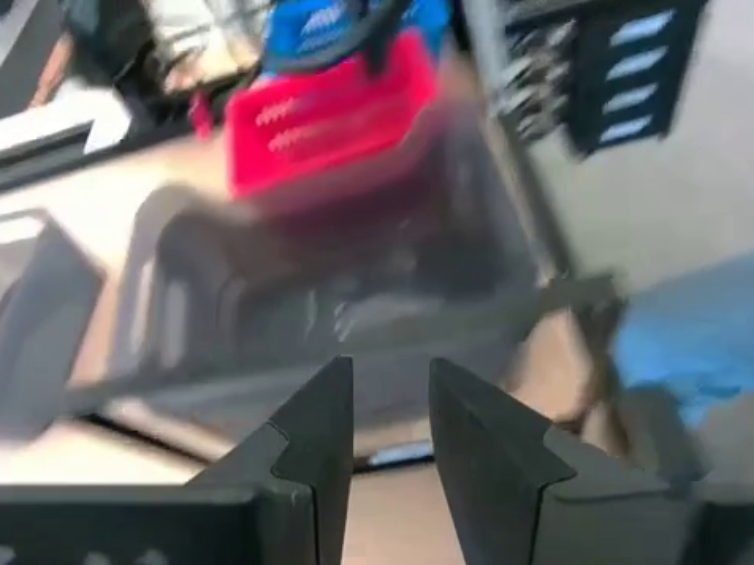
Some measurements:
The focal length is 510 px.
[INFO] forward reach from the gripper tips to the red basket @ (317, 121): 30.7 centimetres.
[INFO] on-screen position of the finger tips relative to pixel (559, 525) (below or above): Above.
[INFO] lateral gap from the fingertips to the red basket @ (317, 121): 3.2 centimetres left.
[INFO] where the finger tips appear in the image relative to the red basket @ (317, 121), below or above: Below.
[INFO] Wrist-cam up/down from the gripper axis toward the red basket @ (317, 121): Up.
